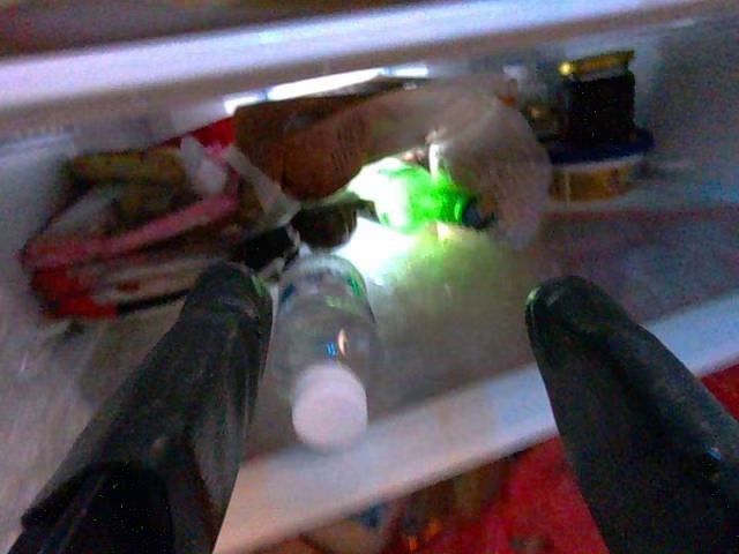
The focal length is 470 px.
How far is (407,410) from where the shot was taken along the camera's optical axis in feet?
0.708

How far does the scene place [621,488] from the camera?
6.9cm

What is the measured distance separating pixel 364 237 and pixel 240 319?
0.375m

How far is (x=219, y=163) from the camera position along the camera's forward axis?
1.134ft

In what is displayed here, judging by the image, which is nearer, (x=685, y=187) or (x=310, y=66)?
(x=310, y=66)

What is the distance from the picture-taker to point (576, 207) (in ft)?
1.433

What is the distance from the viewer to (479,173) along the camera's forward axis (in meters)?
0.393

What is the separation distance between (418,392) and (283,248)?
183 mm

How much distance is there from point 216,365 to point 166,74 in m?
0.073

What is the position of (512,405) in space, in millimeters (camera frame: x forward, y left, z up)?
(212, -64, -60)

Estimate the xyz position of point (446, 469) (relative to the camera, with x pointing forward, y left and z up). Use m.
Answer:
(0.191, -0.031, -0.080)

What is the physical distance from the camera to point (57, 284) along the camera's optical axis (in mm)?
308

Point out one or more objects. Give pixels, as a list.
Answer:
- bottle (325, 334)

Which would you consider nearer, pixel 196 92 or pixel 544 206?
pixel 196 92

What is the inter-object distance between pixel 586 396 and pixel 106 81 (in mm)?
115

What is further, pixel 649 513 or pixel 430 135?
pixel 430 135

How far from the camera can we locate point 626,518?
69mm

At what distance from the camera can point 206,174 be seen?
333 millimetres
